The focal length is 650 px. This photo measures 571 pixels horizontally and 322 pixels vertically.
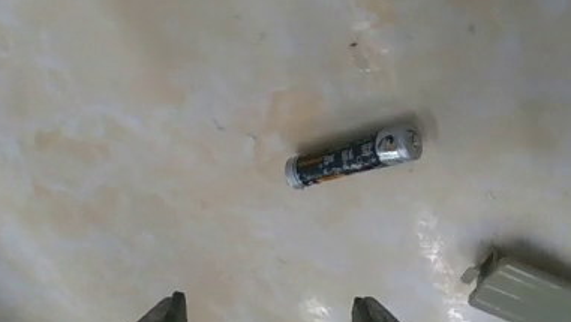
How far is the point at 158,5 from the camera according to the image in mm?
191

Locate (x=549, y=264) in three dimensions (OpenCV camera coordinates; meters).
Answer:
(0.075, 0.030, 0.183)

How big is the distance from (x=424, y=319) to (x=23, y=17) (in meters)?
0.17

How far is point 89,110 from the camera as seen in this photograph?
23.3cm

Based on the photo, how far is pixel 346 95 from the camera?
179mm

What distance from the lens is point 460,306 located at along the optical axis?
209 mm

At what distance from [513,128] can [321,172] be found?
0.05m

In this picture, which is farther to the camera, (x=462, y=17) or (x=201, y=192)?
(x=201, y=192)

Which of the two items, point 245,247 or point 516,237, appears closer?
point 516,237

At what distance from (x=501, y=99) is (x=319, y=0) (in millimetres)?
51

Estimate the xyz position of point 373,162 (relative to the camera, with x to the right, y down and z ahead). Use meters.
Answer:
(0.024, 0.001, 0.177)

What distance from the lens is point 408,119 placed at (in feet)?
0.57

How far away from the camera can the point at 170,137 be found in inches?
8.76

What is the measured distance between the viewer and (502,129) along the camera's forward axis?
16.4 centimetres

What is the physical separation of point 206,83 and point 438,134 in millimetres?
72

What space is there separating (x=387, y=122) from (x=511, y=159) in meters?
0.03

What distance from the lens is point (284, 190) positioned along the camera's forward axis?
21.4 centimetres

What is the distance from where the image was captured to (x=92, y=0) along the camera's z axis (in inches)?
7.93

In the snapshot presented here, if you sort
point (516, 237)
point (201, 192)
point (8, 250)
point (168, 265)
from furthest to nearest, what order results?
point (8, 250) → point (168, 265) → point (201, 192) → point (516, 237)

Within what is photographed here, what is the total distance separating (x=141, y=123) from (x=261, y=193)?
4.8 cm

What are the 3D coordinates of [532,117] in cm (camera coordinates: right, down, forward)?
(6.0, -1.0, 15.9)

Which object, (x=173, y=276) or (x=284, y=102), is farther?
(x=173, y=276)

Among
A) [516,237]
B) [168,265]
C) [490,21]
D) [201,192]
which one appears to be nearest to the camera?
[490,21]
